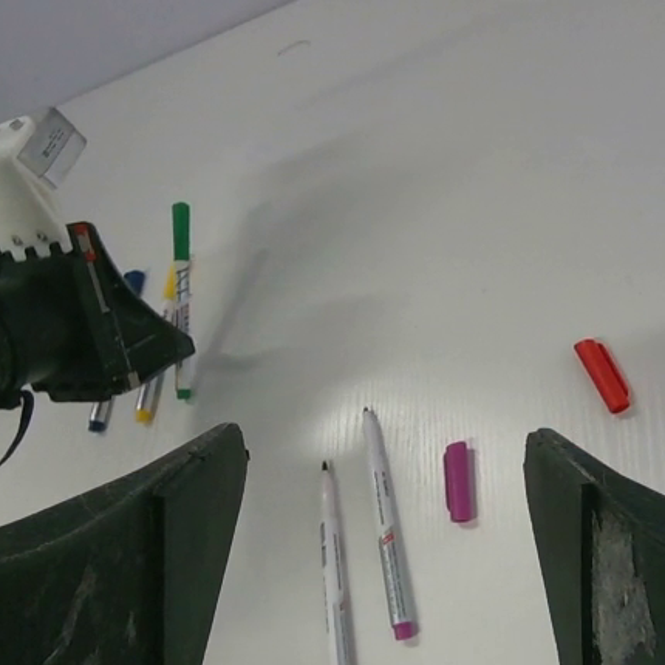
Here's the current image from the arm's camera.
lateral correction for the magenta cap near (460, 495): right
